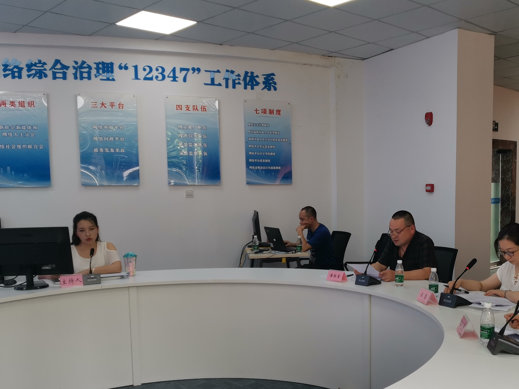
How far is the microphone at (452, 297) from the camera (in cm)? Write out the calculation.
Edges: (477, 260), (438, 302)
Physical span across the view ≈ 34.1 cm
Apparent span = √((477 − 438)² + (302 − 260)²) = 57 px
Focal length ≈ 580 px
Depth = focal length × physical span ÷ apparent span = 580 × 34.1 ÷ 57 = 347.0 cm
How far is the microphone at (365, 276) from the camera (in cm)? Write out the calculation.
Edges: (355, 282), (381, 282)
Physical span across the view ≈ 18.4 cm
Apparent span = 381 − 355 = 26 px
Depth = focal length × physical span ÷ apparent span = 580 × 18.4 ÷ 26 = 410.5 cm
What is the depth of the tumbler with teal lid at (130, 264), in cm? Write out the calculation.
Edges: (130, 252), (128, 276)
Physical span across the view ≈ 18.7 cm
Apparent span = √((130 − 128)² + (276 − 252)²) = 24 px
Depth = focal length × physical span ÷ apparent span = 580 × 18.7 ÷ 24 = 451.9 cm
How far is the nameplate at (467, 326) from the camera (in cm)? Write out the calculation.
Edges: (463, 315), (475, 339)
Physical span across the view ≈ 12.6 cm
Apparent span = √((475 − 463)² + (339 − 315)²) = 27 px
Depth = focal length × physical span ÷ apparent span = 580 × 12.6 ÷ 27 = 270.7 cm
